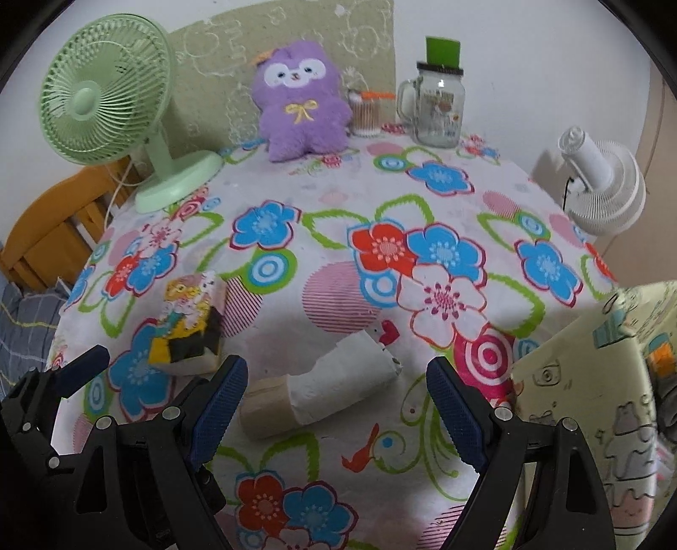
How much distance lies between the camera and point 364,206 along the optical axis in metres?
0.254

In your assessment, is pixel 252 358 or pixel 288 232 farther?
pixel 288 232

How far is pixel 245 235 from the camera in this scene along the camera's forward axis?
24.3 cm

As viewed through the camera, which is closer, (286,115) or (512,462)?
(512,462)

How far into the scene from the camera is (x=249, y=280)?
0.674ft

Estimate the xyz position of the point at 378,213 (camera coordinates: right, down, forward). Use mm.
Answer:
(41, -75, 245)

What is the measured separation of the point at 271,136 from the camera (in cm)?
31.6

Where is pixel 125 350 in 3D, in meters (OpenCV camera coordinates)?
(-0.188, 0.054, 0.171)

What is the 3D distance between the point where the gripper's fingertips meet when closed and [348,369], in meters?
0.010

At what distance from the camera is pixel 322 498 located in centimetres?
10.8

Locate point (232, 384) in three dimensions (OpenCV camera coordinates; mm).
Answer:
(-42, 38, 95)

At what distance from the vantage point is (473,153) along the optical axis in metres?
0.337

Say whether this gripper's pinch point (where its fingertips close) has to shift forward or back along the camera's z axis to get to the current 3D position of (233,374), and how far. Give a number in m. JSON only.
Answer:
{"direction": "back", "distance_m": 0.032}

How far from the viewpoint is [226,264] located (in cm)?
22.0

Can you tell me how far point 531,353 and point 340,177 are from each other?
0.889 feet

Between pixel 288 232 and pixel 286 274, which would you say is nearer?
pixel 286 274

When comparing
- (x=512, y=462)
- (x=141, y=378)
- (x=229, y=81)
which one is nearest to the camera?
(x=512, y=462)

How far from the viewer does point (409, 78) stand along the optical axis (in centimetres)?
35.6

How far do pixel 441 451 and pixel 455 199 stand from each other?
0.246m

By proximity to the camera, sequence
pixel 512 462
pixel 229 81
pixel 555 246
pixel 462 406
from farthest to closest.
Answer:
pixel 229 81 → pixel 555 246 → pixel 462 406 → pixel 512 462

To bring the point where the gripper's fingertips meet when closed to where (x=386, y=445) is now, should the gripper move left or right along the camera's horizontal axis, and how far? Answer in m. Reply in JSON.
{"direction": "right", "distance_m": 0.026}

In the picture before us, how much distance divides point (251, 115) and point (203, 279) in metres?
0.383

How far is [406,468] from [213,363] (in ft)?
0.440

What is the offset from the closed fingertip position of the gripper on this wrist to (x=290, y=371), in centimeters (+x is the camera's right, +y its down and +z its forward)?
(-3.0, 1.5, 2.8)

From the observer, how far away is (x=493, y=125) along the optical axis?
42.9 cm

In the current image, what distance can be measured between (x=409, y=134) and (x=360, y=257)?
319 mm

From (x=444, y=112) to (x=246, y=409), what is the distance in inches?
16.69
